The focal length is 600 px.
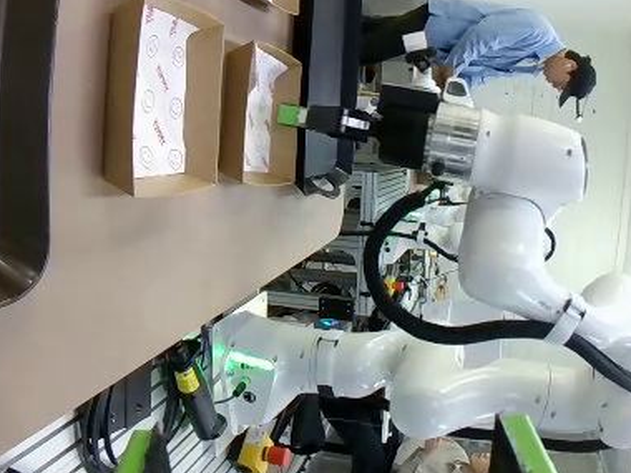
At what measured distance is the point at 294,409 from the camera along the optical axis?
8.348 ft

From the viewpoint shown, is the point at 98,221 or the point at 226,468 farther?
the point at 226,468

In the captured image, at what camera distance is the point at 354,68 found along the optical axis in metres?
1.00

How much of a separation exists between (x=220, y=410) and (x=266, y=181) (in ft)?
1.43

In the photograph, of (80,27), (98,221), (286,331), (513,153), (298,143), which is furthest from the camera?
(286,331)

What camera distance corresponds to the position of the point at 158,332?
0.52m

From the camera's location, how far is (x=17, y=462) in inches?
20.59

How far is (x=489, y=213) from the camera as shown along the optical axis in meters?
0.62

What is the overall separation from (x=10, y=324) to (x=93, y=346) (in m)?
0.10

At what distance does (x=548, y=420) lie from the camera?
2.697 feet

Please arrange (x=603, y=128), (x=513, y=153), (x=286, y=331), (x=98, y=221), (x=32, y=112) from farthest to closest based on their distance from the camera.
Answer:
(x=603, y=128) > (x=286, y=331) > (x=513, y=153) > (x=98, y=221) > (x=32, y=112)

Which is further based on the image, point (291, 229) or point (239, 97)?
point (291, 229)

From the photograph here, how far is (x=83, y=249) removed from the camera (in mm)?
404

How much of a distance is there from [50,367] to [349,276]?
2.25 m

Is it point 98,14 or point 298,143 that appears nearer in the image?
point 98,14

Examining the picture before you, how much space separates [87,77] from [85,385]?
0.724 feet

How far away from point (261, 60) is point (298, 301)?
207.8cm

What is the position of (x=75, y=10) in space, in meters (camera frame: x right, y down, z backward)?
(-0.162, -0.150, -0.363)

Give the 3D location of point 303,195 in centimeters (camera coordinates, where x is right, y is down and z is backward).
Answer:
(-1.9, -6.2, -90.4)

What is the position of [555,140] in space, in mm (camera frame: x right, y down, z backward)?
(249, -101, -589)

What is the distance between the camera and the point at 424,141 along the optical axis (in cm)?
62.0

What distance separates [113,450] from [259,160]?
0.40m

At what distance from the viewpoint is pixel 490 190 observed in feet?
2.03
